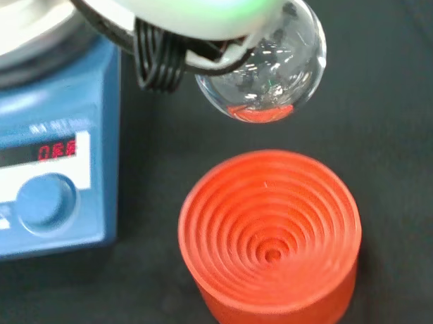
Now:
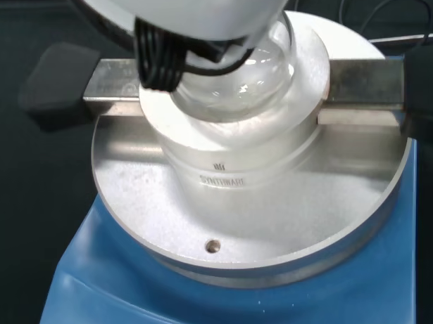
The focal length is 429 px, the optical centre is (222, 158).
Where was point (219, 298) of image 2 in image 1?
[6, 92]
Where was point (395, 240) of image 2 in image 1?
[101, 48]
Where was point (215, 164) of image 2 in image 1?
out of view
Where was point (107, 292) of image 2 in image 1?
out of view
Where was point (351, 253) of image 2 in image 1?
[75, 53]
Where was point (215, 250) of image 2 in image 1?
out of view
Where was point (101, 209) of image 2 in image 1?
out of view
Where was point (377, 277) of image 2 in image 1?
[91, 62]
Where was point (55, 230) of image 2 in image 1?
out of view
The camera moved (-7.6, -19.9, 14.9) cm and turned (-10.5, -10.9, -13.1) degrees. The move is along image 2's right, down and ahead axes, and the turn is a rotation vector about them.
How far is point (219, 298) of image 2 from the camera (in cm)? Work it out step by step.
Same point in image 1: (6, 92)
Lens distortion: small
Without the rotation = (6, 92) rotated by (10.5, 10.9, 13.1) degrees = (120, -22)
Shift in y = -22 − 298 = -320 px
Pixels from centre = -22 − 158 = -180 px
Depth = (focal length × move down − pixels from centre × move ahead) / shift = (429 × (-19.9) − (-180) × 14.9) / (-320) = (-8537.1 − (-2682)) / (-320) = -5855.1 / (-320) = 18.3 cm
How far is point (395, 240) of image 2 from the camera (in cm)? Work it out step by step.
Same point in image 1: (101, 48)
Lens distortion: small
Without the rotation = (101, 48) rotated by (10.5, 10.9, 13.1) degrees = (218, -53)
Shift in y = -53 − 240 = -293 px
Pixels from centre = -53 − 158 = -211 px
Depth = (focal length × move down − pixels from centre × move ahead) / shift = (429 × (-19.9) − (-211) × 14.9) / (-293) = (-8537.1 − (-3143.9)) / (-293) = -5393.2 / (-293) = 18.4 cm
